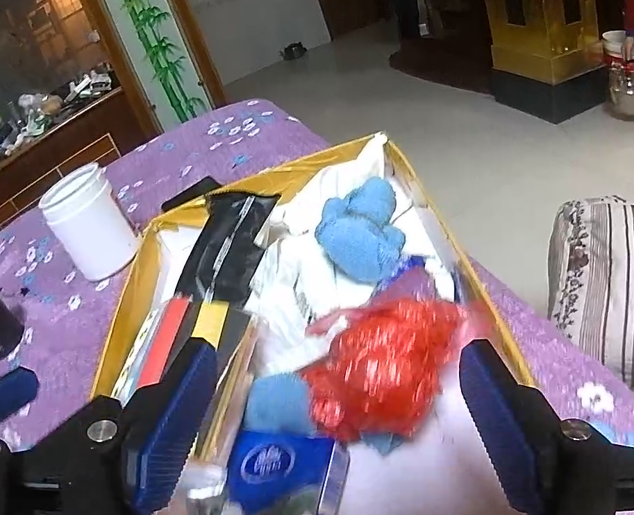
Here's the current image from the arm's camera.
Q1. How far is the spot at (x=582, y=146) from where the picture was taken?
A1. Approximately 158.2 cm.

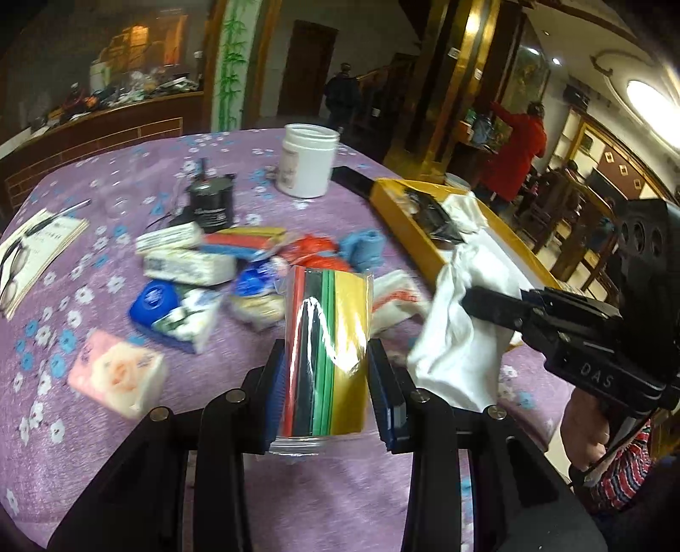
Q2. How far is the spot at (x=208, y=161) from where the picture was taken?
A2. Approximately 44.9 cm.

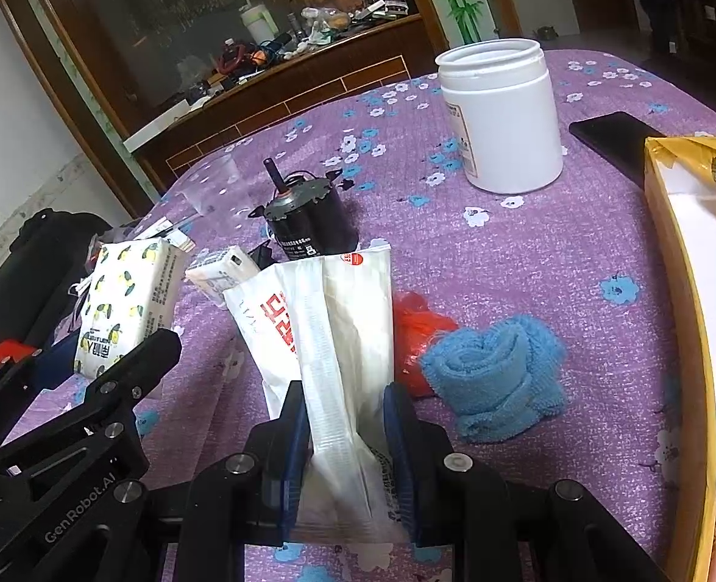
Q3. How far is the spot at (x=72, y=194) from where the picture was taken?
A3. Approximately 134.6 cm.

